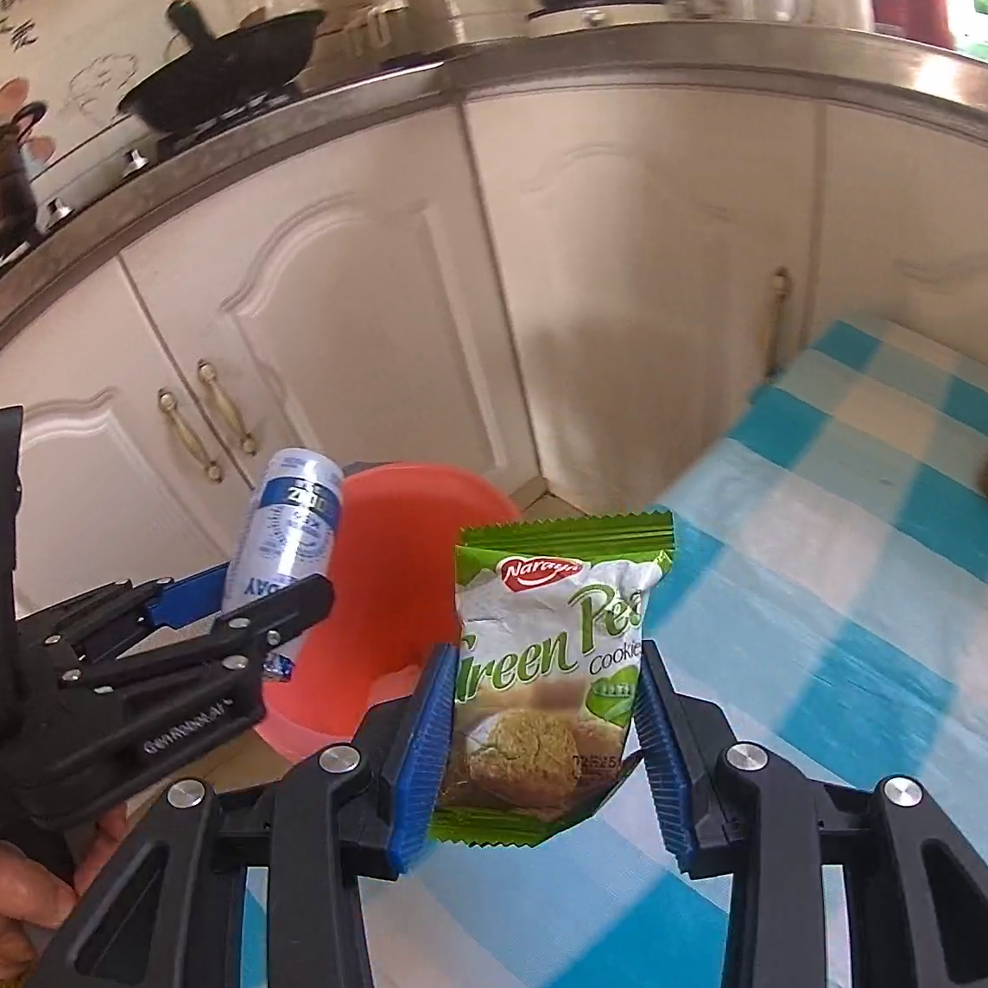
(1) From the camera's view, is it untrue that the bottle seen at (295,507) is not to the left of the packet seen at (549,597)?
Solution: yes
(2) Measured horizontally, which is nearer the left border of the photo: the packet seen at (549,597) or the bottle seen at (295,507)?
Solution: the bottle
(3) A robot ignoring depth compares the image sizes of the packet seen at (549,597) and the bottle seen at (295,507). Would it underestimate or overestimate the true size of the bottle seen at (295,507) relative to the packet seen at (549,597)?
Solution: underestimate
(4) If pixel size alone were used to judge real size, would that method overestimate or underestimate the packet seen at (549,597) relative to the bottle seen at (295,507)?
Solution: overestimate
